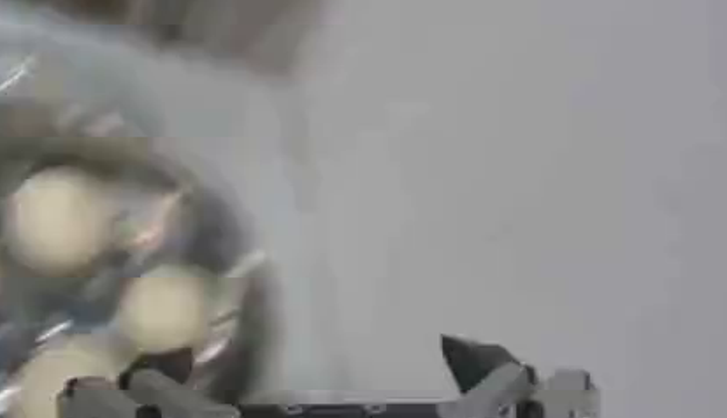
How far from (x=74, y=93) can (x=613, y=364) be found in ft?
2.20

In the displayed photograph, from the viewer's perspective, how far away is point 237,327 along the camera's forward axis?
397 mm

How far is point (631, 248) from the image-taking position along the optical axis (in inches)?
15.24

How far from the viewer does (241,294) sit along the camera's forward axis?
40.3cm

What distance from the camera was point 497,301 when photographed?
0.48m

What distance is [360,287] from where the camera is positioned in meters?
0.65

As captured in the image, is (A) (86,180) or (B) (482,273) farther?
(B) (482,273)

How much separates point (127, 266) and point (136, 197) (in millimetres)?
56

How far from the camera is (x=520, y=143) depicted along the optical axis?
48.5 cm

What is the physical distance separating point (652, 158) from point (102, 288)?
0.39 m

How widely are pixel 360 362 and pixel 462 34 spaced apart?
374 millimetres

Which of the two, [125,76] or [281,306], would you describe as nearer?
[281,306]

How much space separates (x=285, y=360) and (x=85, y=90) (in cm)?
43.9

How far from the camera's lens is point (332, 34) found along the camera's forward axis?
81.5cm

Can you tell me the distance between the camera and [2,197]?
0.41 m

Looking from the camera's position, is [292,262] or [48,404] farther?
[292,262]

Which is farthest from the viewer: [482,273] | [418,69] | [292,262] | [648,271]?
[292,262]

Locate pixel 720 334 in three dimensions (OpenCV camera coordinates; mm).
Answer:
(192, 68, 333)

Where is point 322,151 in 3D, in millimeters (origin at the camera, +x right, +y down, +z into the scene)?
(-59, -78, 789)

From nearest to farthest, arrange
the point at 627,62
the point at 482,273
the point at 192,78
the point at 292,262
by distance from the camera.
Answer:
1. the point at 627,62
2. the point at 482,273
3. the point at 292,262
4. the point at 192,78

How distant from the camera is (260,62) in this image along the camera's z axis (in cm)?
105.2

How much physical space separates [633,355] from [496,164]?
0.19 m

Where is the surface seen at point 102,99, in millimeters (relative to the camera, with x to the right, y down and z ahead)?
(-346, -146, 723)
